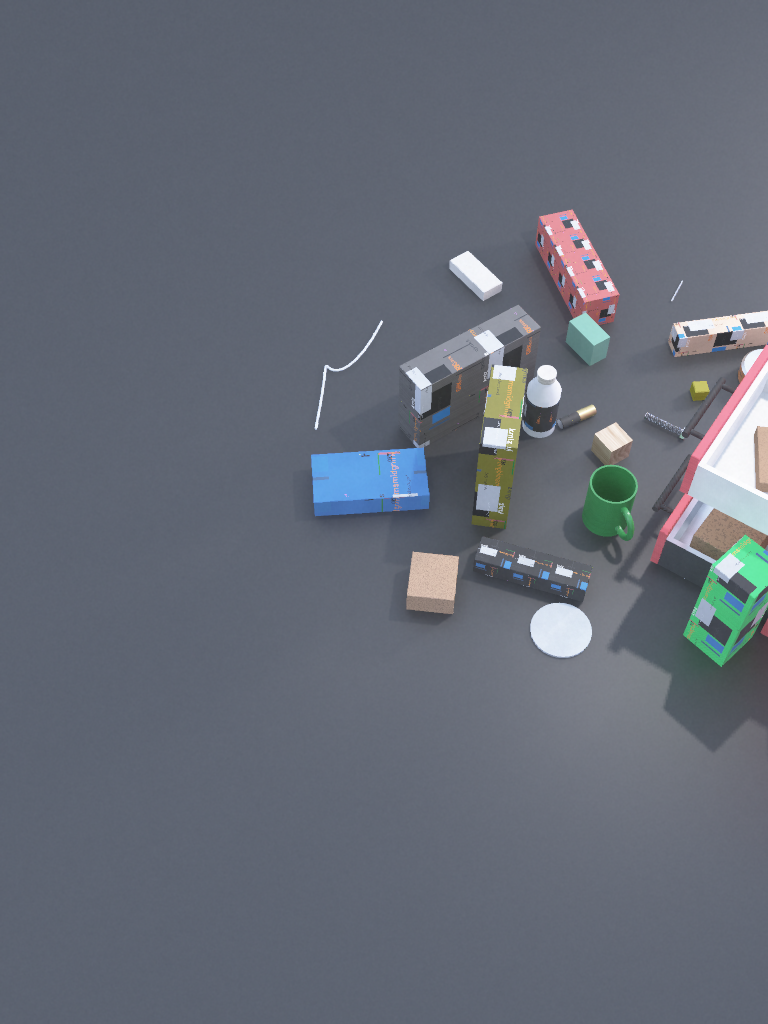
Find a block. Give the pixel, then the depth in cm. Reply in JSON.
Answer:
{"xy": [699, 390], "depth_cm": 205.3}

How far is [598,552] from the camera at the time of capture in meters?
1.904

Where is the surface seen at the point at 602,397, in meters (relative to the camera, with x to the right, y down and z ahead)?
(0.365, -0.191, 2.076)

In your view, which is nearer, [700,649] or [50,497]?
[700,649]

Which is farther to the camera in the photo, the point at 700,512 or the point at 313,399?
the point at 313,399

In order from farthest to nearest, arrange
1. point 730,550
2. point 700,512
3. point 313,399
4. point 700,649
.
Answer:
point 313,399 → point 700,512 → point 700,649 → point 730,550

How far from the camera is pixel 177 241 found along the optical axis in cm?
228.4

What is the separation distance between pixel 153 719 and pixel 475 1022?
1.950 feet

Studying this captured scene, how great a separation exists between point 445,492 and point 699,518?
1.298 feet

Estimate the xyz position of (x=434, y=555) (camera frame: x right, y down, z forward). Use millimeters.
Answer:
(75, 65, 1852)

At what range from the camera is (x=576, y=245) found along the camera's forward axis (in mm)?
2180

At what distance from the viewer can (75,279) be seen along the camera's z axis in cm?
223.0

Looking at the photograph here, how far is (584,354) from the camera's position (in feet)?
6.927

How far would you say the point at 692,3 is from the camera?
8.828 ft

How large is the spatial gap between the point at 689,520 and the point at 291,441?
25.31 inches

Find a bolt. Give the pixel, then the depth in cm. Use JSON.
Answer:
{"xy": [665, 425], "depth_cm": 202.7}

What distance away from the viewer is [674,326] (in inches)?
82.75

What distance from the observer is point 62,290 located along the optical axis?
221.5 centimetres

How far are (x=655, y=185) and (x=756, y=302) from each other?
0.335m
